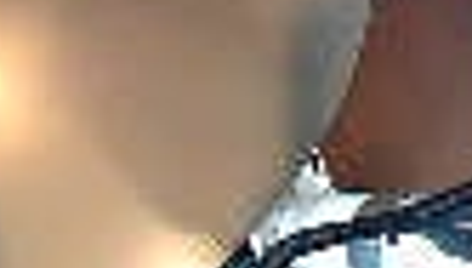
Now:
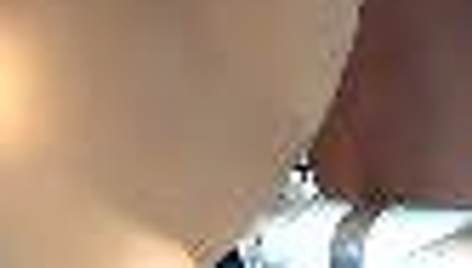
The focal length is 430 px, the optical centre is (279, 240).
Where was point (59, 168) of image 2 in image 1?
[65, 164]
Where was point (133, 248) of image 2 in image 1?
[139, 246]
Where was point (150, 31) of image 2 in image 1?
[154, 24]
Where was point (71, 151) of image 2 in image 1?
[76, 147]
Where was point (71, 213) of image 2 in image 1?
[77, 210]
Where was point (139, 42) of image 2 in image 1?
[143, 36]
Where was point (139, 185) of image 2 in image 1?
[146, 180]
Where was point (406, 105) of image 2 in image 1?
[413, 100]
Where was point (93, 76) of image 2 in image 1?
[98, 71]
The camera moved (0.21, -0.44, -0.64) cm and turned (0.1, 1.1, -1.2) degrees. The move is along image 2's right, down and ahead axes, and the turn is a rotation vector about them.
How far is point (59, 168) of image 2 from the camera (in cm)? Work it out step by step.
In image 1: (65, 164)
Lens distortion: too large to triangulate
Depth by eye: about 29.0 cm
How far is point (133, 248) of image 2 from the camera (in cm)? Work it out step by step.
In image 1: (139, 246)
Lens distortion: small
Corrected for the turn = (139, 246) rotated by (-0.1, -1.1, 1.2) degrees = (130, 244)
Shift in y = 244 - 248 = -4 px, too small to triangulate
Depth by eye: about 33.7 cm
